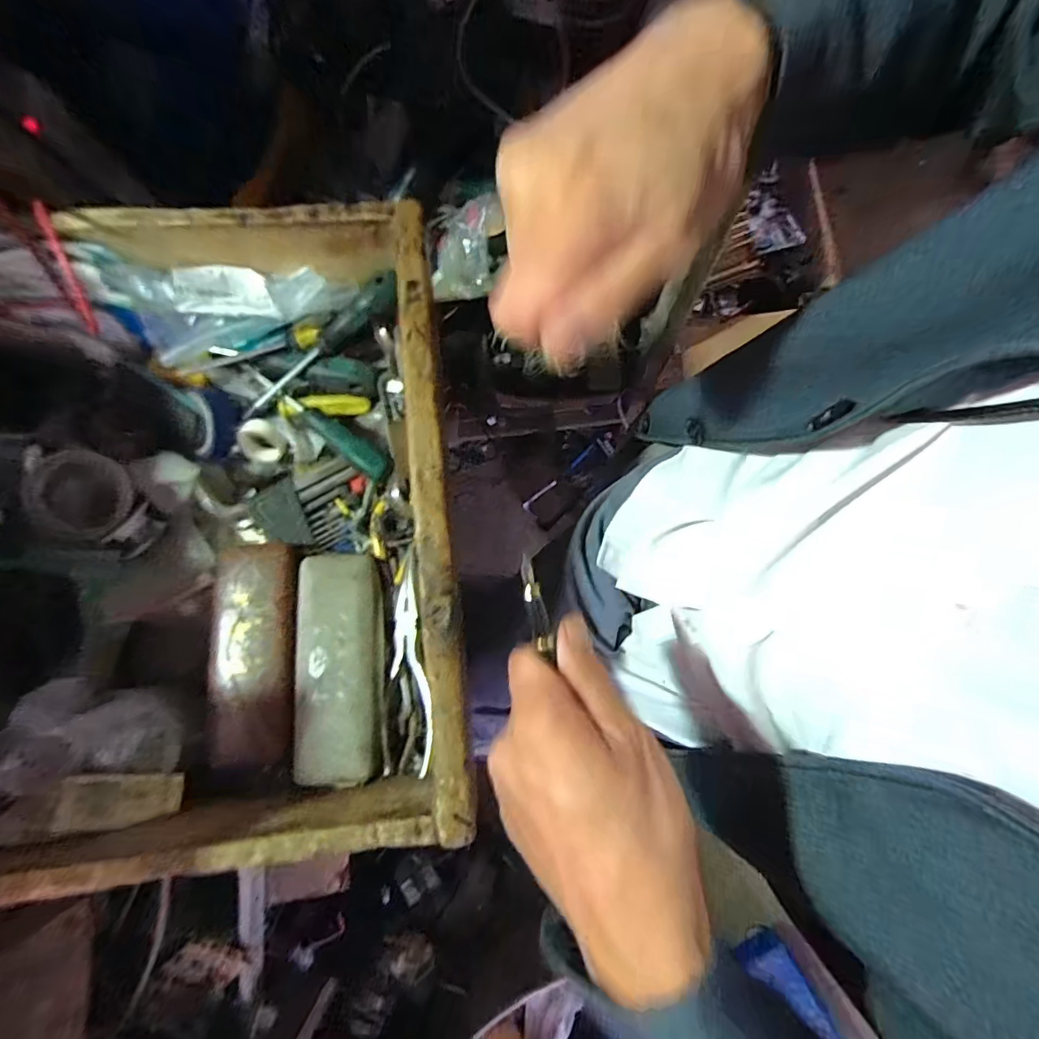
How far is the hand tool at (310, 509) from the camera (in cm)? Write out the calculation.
Edges: (249, 501), (348, 500)
Real span parallel to the image plane ≈ 7.8 cm
Span in pixels = √((348 − 249)² + (501 − 500)²) = 99 px
Focal length ≈ 510 px
Distance = focal length × real span ÷ span in pixels = 510 × 7.8 ÷ 99 = 40.2 cm
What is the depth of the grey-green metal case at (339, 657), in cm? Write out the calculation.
Edges: (341, 553), (338, 789)
Real span parallel to the image plane ≈ 16.2 cm
Span in pixels = √((341 − 338)² + (789 − 553)²) = 236 px
Distance = focal length × real span ÷ span in pixels = 510 × 16.2 ÷ 236 = 35.0 cm
